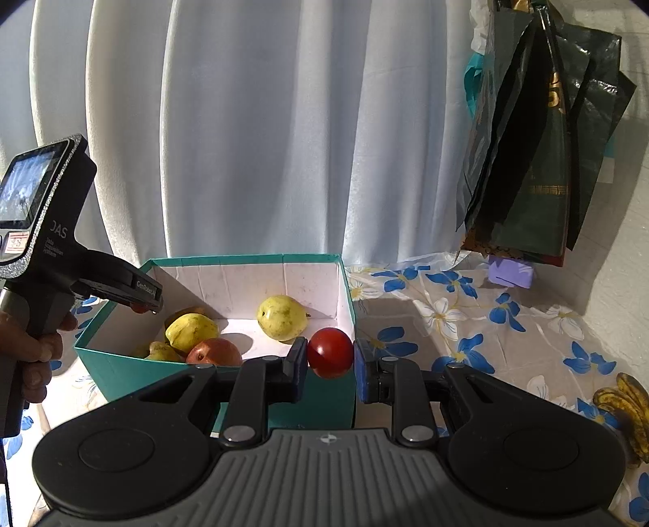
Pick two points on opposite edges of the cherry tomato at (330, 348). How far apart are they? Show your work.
Real span ≈ 2.4 cm
Endpoints: (330, 327), (330, 378)
Span in the image = 378 - 327 = 51 px
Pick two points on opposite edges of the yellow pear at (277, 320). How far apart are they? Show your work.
Real span ≈ 6.0 cm
Endpoints: (265, 333), (297, 301)
Span in the image = √((297 - 265)² + (333 - 301)²) = 45 px
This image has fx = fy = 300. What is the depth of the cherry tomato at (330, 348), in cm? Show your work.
Depth = focal length × real span / span in the image = 300 × 2.4 / 51 = 14.1 cm
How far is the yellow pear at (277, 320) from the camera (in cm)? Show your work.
Depth = focal length × real span / span in the image = 300 × 6.0 / 45 = 40.0 cm
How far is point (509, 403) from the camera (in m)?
0.061
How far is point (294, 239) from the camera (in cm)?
57.7
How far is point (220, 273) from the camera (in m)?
0.413
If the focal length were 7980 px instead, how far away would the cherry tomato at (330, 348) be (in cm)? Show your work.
Depth = focal length × real span / span in the image = 7980 × 2.4 / 51 = 375.5 cm
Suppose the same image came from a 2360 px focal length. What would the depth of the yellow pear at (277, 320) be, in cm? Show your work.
Depth = focal length × real span / span in the image = 2360 × 6.0 / 45 = 314.7 cm
